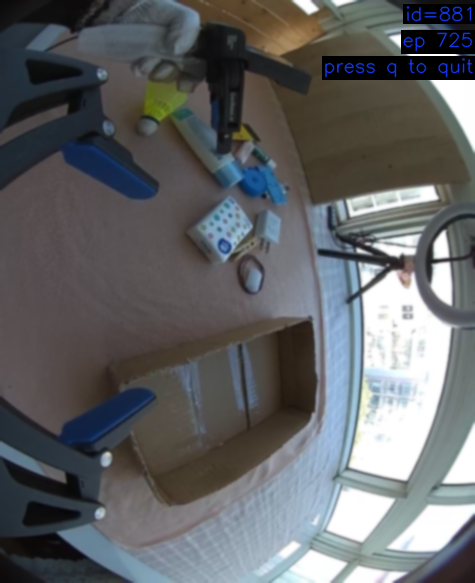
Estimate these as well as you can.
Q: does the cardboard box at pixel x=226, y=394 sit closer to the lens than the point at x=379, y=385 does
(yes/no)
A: Yes
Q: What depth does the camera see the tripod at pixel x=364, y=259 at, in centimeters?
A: 40.7
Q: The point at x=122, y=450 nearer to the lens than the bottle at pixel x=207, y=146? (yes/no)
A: Yes
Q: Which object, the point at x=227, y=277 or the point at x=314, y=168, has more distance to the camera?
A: point at x=314, y=168
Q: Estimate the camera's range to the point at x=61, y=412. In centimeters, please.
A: 15.8
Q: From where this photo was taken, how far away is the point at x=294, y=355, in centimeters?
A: 32.2
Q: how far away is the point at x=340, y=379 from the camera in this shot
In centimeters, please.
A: 51.6
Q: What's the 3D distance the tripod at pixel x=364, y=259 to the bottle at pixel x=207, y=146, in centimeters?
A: 37.9
